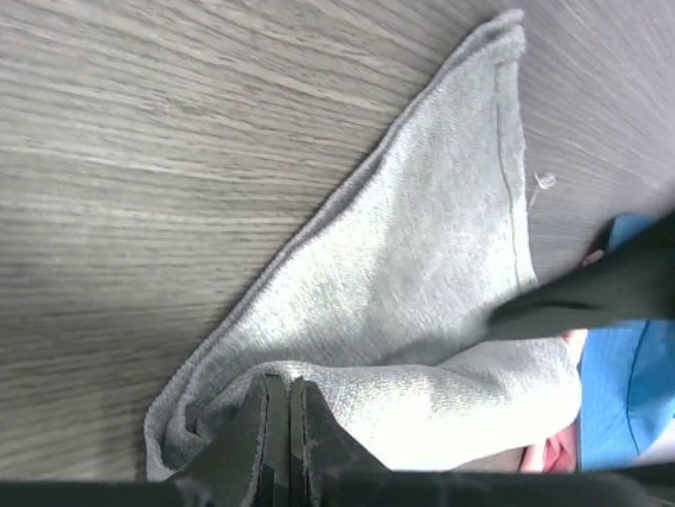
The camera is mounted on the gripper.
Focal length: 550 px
How much farther forward along the approach axis is the blue cloth seen at column 642, row 380 than the fingertips? Reply in plain English. About 0.136 m, forward only.
How should I move, left or right, to get my gripper in line with the blue cloth seen at column 642, row 380? Reply in plain English. right
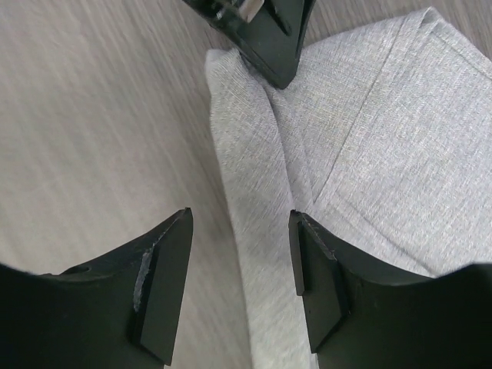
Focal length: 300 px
How much farther forward along the approach axis is the cloth seen at column 373, row 145 than the fingertips? Reply in plain English. About 0.076 m, forward only.
How should I move, left or right, to get my gripper in line with the cloth seen at column 373, row 145? Reply in plain English. right
